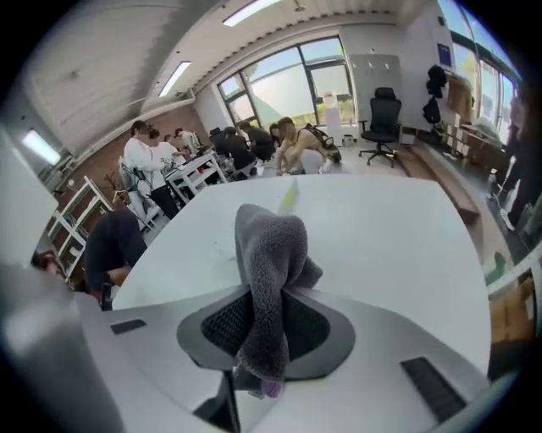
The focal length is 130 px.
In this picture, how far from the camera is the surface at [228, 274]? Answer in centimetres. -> 19.3
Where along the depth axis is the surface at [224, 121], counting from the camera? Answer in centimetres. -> 324.5
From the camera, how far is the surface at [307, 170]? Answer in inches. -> 61.2
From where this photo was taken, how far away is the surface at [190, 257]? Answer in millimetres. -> 249
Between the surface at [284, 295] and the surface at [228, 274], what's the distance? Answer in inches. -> 5.3
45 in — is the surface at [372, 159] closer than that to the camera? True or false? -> false
